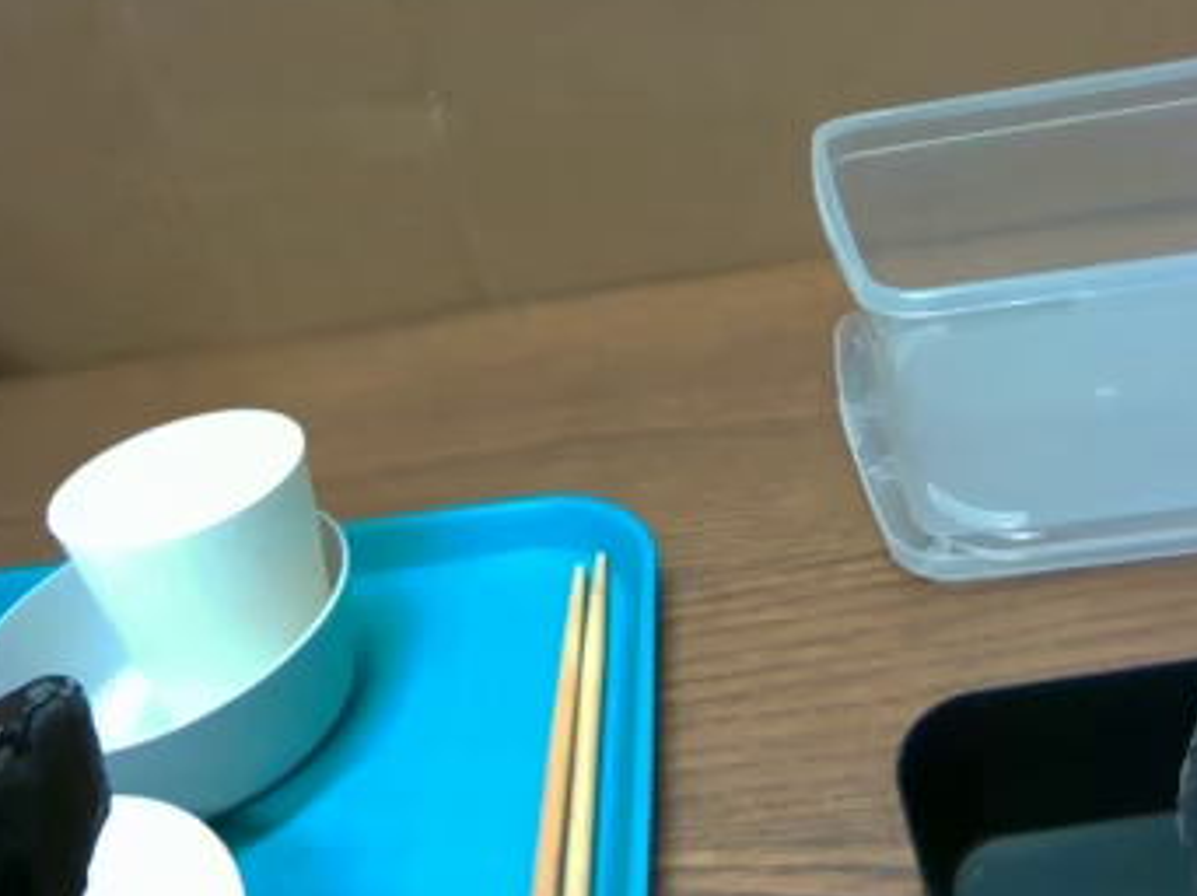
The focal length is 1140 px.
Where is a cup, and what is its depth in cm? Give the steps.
Location: (183, 516)
Edge pixels: (106, 610), (311, 488)
Apparent size = sqrt((311 - 106)**2 + (610 - 488)**2) = 239 px
True size ~ 6.7 cm
Distance = focal length * true size / apparent size = 1140 * 6.7 / 239 = 32.0 cm
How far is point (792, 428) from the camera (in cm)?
47.7
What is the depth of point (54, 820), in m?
0.088
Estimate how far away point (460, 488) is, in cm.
48.5
